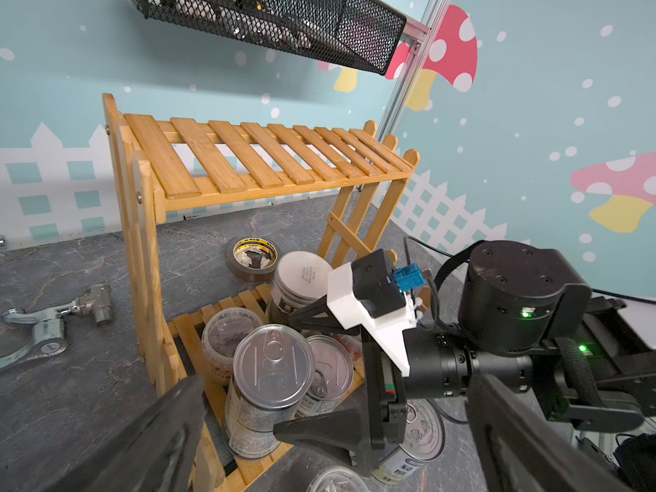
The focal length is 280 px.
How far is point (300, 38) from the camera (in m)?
0.366
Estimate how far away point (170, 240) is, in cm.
49.8
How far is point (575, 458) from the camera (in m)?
0.061
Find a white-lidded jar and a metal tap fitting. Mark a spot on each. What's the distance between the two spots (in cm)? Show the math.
White-lidded jar: at (234, 322), depth ≈ 33.0 cm
Metal tap fitting: at (48, 344), depth ≈ 30.4 cm
Difference across the image ≈ 19.8 cm
Depth difference = 33.0 - 30.4 = 2.6 cm
Distance = √(difference across the image² + depth difference²) = √(19.8² + 2.6²) = 20.0 cm
